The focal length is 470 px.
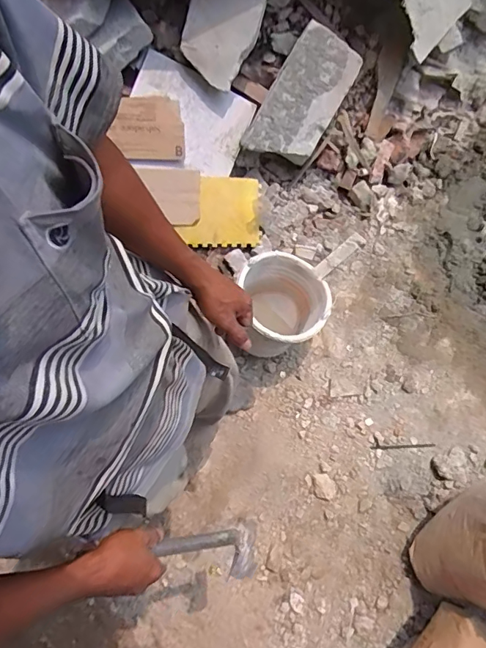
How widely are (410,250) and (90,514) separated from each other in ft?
4.190

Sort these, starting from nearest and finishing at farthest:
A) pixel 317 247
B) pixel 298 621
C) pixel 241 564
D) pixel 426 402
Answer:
1. pixel 241 564
2. pixel 298 621
3. pixel 426 402
4. pixel 317 247

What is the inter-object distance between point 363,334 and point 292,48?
0.867 m

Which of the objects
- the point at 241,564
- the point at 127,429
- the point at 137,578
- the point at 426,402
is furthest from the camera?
the point at 426,402

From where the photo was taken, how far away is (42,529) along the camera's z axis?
38.2 cm

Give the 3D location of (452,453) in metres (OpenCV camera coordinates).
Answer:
(0.587, 0.362, 1.287)

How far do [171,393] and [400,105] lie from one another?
1331 mm

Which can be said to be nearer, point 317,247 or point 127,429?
point 127,429

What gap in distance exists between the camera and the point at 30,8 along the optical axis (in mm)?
332

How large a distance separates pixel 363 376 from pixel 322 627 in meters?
0.648

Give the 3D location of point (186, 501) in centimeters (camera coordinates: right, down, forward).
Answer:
(-15.0, 47.6, 127.1)

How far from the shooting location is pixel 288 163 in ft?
5.122

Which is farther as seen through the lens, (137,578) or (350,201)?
(350,201)

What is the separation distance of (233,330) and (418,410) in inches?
34.82

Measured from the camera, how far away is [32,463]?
1.163ft

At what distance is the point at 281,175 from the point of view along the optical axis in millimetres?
1575

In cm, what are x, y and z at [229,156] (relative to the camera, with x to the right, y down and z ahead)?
(-4.2, -52.4, 147.8)

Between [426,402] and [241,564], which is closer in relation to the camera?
[241,564]

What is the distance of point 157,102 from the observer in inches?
56.43

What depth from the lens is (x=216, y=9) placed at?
51.80 inches

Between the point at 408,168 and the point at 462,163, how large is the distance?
245 millimetres

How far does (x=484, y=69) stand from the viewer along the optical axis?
1504mm

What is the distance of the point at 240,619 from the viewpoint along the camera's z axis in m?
1.167
